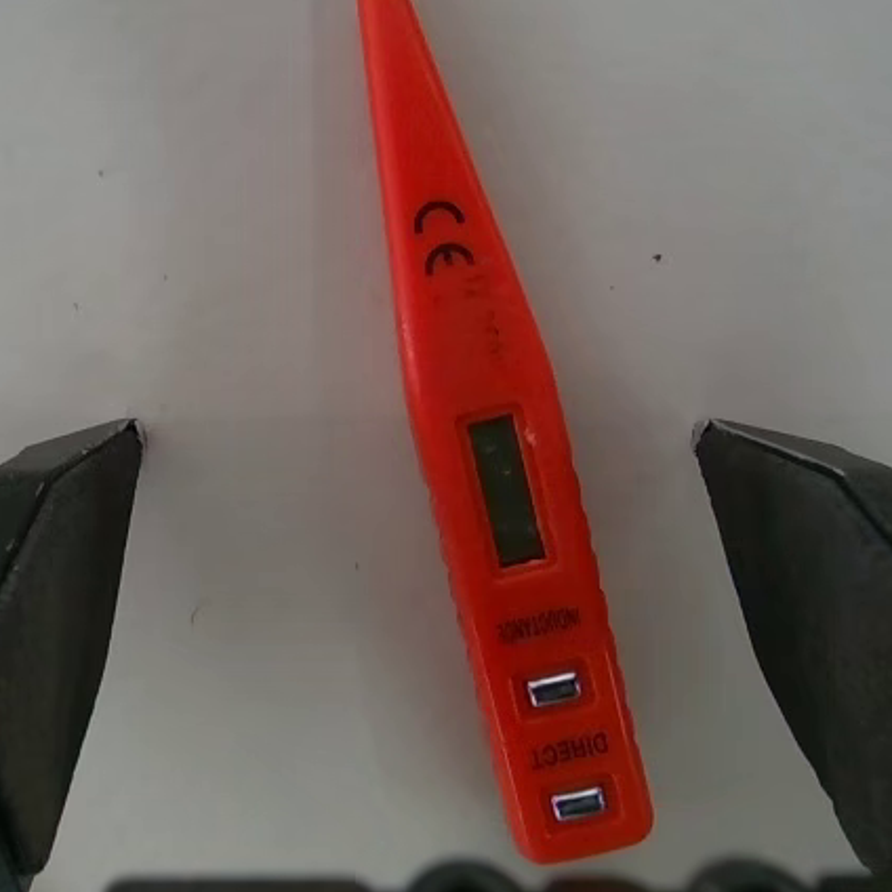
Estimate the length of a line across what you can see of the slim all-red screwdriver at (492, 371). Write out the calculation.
True size ≈ 1.5 cm
Edge pixels: (407, 392), (548, 358)
Apparent size = √((548 − 407)² + (392 − 358)²) = 145 px
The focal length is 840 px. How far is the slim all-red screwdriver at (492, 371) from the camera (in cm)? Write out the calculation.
Depth = focal length × true size ÷ apparent size = 840 × 1.5 ÷ 145 = 8.7 cm
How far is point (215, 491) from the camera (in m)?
0.101
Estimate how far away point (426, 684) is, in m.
0.104
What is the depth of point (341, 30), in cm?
9.3
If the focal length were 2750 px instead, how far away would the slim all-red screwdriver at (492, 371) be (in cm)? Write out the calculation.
Depth = focal length × true size ÷ apparent size = 2750 × 1.5 ÷ 145 = 28.4 cm
